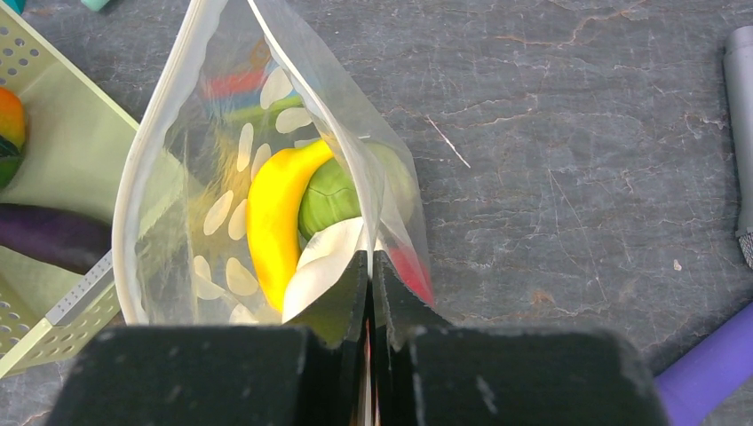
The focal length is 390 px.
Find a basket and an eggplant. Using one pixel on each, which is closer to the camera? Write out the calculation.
Basket: at (59, 305), depth ≈ 27.3 cm
Eggplant: at (59, 237), depth ≈ 32.8 cm
Compare the depths: 27.3 < 32.8
Closer to the camera: basket
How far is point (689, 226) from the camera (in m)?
0.343
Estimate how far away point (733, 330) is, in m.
0.299
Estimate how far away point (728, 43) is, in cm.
37.1
